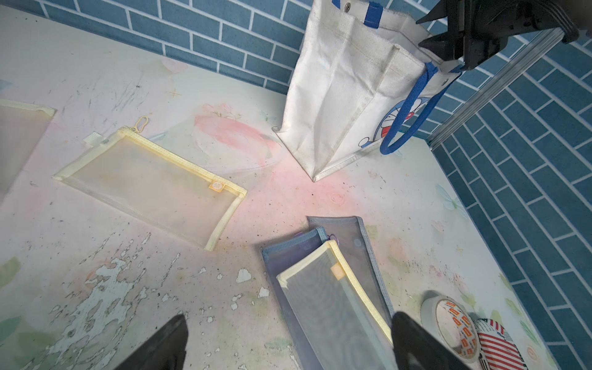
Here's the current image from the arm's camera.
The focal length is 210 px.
> How many metres is the tape roll from the camera along each axis? The axes are x right, y down, z forward; give signed x, y, z.
0.237, 0.176, 0.352
> xyz of the lone yellow pouch relative to the camera, in metres, axes x right, y down, z forward.
-0.206, -0.020, 0.307
